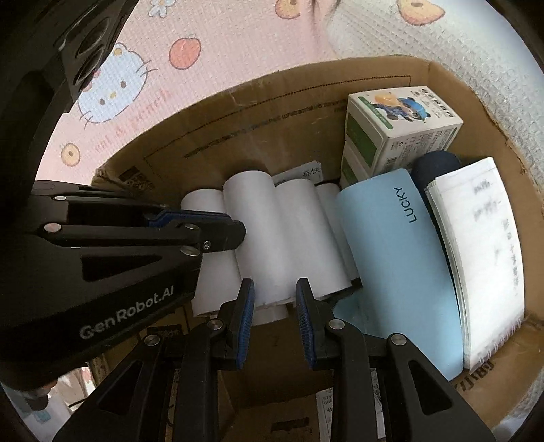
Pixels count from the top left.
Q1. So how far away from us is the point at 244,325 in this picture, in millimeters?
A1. 81

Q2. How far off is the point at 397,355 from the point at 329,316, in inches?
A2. 1.4

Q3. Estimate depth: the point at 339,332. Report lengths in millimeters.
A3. 69

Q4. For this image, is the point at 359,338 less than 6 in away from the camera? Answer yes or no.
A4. Yes.

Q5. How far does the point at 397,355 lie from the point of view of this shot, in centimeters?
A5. 5.4

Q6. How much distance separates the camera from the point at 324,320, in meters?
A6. 0.080

